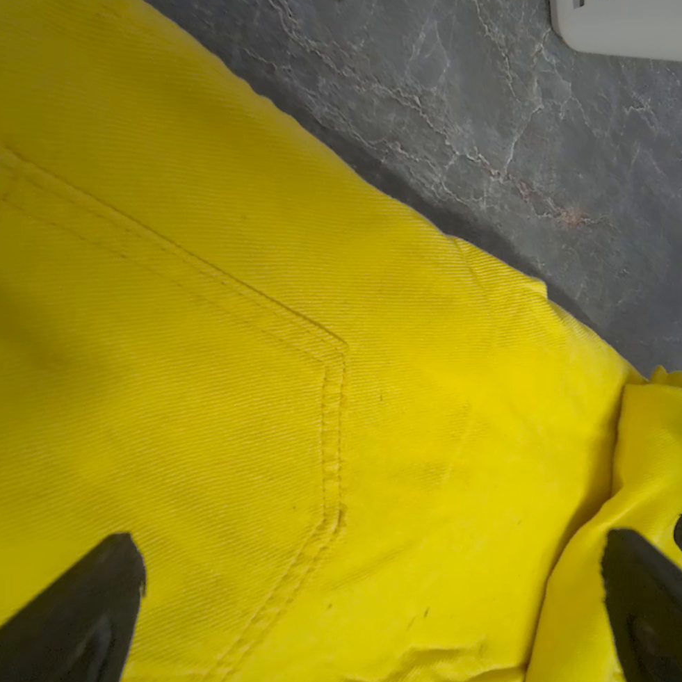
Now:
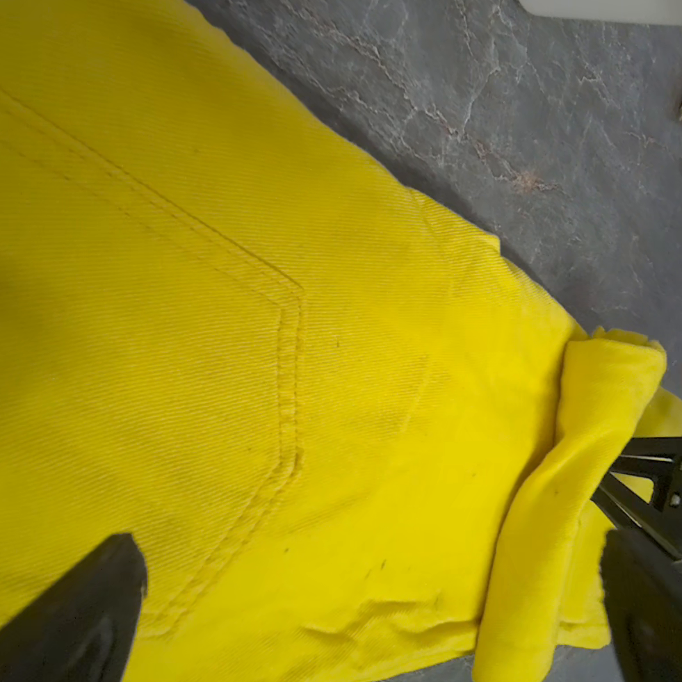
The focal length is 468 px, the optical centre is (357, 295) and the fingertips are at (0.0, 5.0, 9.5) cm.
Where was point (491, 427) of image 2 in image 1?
[538, 475]
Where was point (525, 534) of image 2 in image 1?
[577, 585]
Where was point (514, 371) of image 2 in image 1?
[564, 417]
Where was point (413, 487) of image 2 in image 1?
[455, 537]
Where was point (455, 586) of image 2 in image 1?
[499, 631]
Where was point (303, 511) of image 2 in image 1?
[346, 566]
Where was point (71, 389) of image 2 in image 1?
[125, 456]
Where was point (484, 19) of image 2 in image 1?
[526, 58]
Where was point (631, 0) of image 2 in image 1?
out of view
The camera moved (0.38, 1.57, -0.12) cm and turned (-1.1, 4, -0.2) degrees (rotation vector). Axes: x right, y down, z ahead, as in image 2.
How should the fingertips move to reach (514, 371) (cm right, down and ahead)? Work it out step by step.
Same point in image 1: (564, 417)
Lens distortion: small, but non-square pixels can throw off triangulation
Depth ≈ 25.8 cm
Right of the camera ≈ 8.7 cm
Down from the camera ≈ 3.9 cm
From the fingertips = (right, down, depth) - fingertips = (8.7, 3.9, 25.8) - (0.0, 5.0, 9.5) = (8.7, -1.1, 16.3) cm
Would the fingertips close on that exact spot? no
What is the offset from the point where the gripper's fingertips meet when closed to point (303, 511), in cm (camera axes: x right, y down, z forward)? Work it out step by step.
Same point in image 1: (346, 566)
Lens distortion: small
Without the rotation = (346, 566) rotated by (1.1, -4, 0.2) degrees = (313, 555)
Shift in y = 555 - 511 = 44 px
Pixels from centre = 555 - 295 = 260 px
Depth = (focal length × move down - pixels from centre × move ahead) / shift = (468 × 1.57 - 260 × (-0.12)) / 44 = (734.76 - (-31.2)) / 44 = 765.96 / 44 = 17.4 cm
Right of the camera ≈ -2.0 cm
Down from the camera ≈ 7.5 cm
From the fingertips = (right, down, depth) - fingertips = (-2.0, 7.5, 17.4) - (0.0, 5.0, 9.5) = (-2.0, 2.5, 7.9) cm
Would the fingertips close on that exact spot? no
